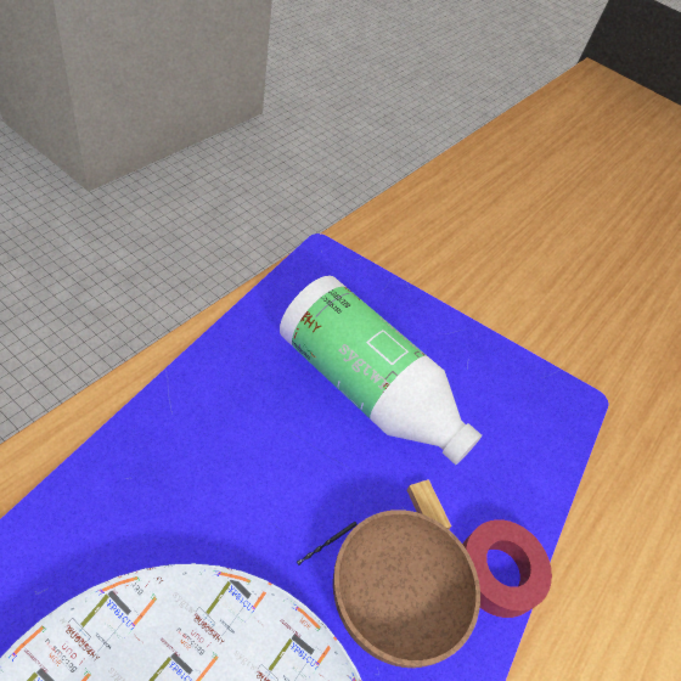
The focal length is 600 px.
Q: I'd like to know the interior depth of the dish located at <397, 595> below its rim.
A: about 3 cm
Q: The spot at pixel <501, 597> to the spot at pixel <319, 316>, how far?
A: about 24 cm
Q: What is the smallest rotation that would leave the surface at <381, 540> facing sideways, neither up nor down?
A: about 37 degrees
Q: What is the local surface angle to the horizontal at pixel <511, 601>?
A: about 0 degrees
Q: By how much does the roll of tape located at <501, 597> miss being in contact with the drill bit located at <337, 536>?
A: about 8 cm
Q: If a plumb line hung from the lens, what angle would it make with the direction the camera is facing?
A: about 39 degrees
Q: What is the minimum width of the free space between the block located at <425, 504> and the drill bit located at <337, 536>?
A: about 5 cm
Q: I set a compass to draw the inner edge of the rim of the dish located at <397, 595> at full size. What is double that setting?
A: about 9 cm
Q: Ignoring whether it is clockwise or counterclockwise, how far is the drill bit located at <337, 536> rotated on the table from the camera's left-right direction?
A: about 37 degrees
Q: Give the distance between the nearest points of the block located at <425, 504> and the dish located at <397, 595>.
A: about 1 cm
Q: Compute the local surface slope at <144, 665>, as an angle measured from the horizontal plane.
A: about 0 degrees
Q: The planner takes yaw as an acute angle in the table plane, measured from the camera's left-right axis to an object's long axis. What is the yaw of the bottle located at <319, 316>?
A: about 45 degrees
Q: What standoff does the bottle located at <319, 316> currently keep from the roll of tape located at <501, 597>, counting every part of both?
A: about 5 cm
